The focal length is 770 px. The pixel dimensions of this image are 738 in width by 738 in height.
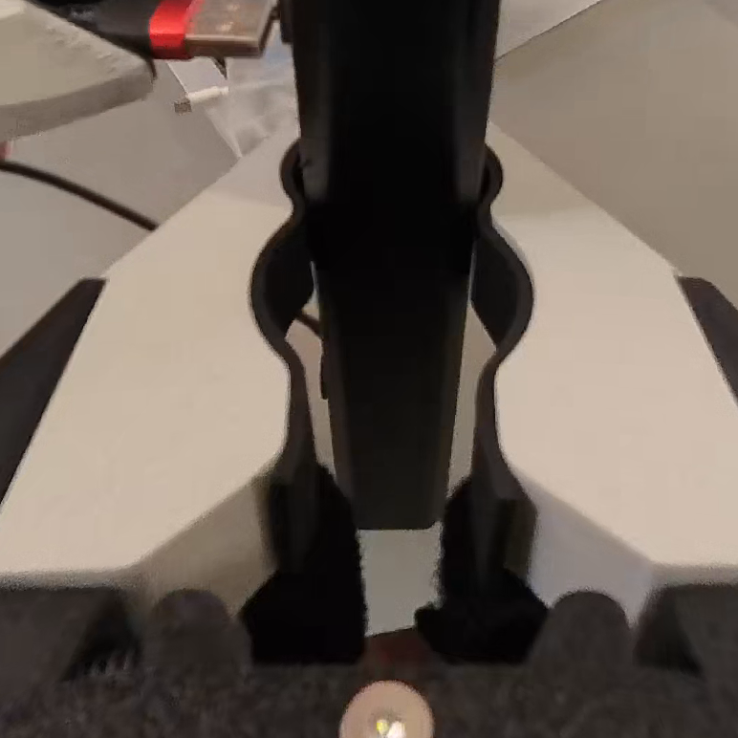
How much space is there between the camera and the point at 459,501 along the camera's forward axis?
1.043 feet

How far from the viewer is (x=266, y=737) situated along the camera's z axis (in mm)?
56

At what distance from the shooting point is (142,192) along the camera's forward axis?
0.427 m

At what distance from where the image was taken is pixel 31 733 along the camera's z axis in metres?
0.057

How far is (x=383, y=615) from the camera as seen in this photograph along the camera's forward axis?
30.7 cm

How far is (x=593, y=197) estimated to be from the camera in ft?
1.214

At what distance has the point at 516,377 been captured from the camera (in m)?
0.082

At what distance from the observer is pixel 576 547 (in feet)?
0.232

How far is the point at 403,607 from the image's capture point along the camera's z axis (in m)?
0.307
